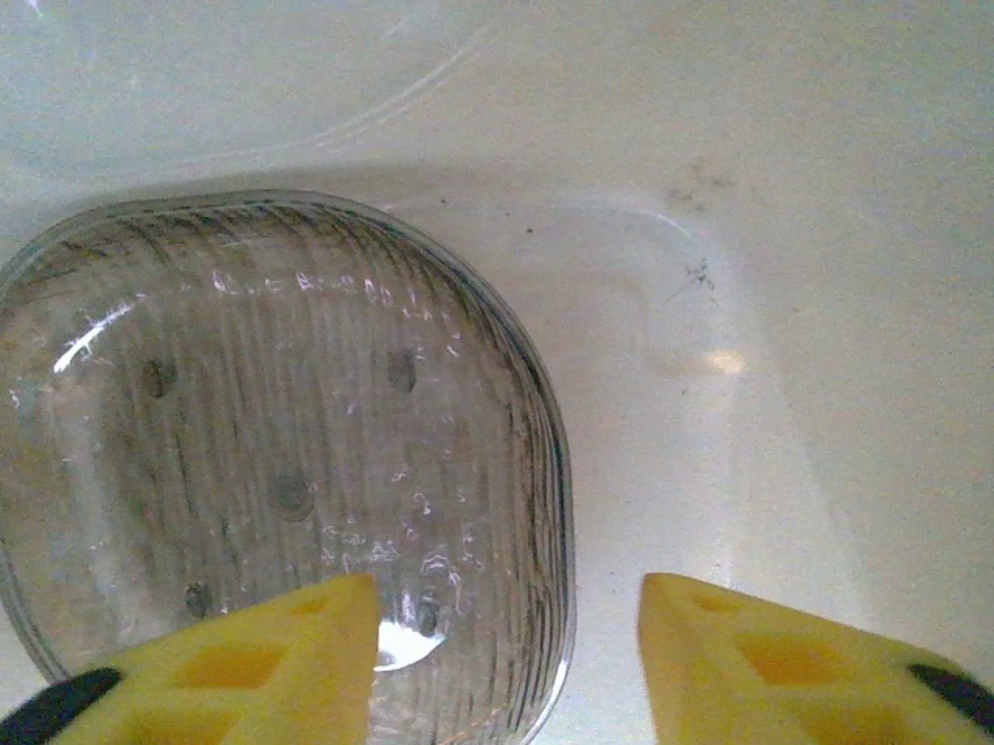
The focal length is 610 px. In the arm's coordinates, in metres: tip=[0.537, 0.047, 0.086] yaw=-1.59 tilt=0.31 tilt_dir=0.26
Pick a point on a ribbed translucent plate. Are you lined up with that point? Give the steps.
Ribbed translucent plate: at (267, 396)
Spot straight below the gripper: (527, 481)
Gap right in the image: about -0.064 m
Gap up in the image: about 0.021 m
Image right, in the arm's axes = (cos(yaw), sin(yaw)) = (cos(-1.59), sin(-1.59)) = (-0.019, -1.000)
Image up, in the arm's axes = (-sin(yaw), cos(yaw)) = (1.000, -0.019)
Move = gap right * image right + gap up * image up = -0.064 * (-0.019, -1.000) + 0.021 * (1.000, -0.019) = (0.022, 0.064) m
Target = tip + move = (0.537, 0.047) + (0.022, 0.064) = (0.559, 0.111) m
Length of the move = sqrt(0.022^2 + 0.064^2) = 0.068 m
Lined up (within 0.02 m)? 0.068 >= 0.02, so no
